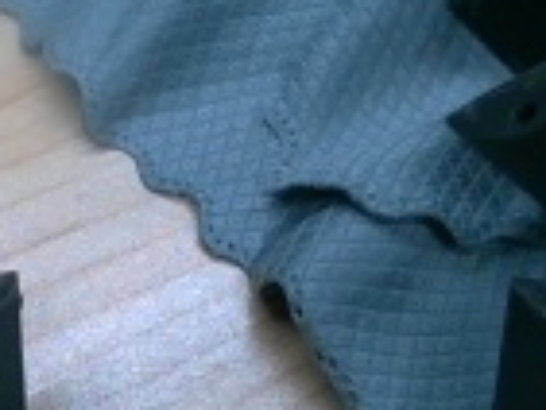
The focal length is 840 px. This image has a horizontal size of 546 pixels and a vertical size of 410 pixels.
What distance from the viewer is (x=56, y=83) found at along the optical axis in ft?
0.45

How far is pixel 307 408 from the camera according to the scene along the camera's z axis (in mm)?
108

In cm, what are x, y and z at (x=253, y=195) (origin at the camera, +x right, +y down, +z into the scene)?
(-0.3, -0.1, 12.7)

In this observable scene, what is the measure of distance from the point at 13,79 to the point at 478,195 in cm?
7.6

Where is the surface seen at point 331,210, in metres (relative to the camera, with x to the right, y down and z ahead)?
(0.008, 0.001, 0.121)

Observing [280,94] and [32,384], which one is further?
[280,94]

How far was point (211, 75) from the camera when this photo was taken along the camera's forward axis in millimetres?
138

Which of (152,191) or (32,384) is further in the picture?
(152,191)

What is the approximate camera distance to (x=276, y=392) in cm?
10.9

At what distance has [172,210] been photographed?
12.5 centimetres

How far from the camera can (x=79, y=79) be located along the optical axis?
135mm

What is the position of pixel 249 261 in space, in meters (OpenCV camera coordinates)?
(-0.004, 0.008, 0.120)

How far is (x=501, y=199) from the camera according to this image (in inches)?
4.28

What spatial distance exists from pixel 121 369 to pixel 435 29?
7.2 cm

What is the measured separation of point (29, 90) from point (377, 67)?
5.6 cm

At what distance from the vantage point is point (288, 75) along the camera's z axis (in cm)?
13.9

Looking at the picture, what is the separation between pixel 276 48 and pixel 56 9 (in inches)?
1.53

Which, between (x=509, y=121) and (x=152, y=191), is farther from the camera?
(x=152, y=191)

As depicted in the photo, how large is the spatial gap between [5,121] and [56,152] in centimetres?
1.1

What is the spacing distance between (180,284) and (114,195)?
1.8cm

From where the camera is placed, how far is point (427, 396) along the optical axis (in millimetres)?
97
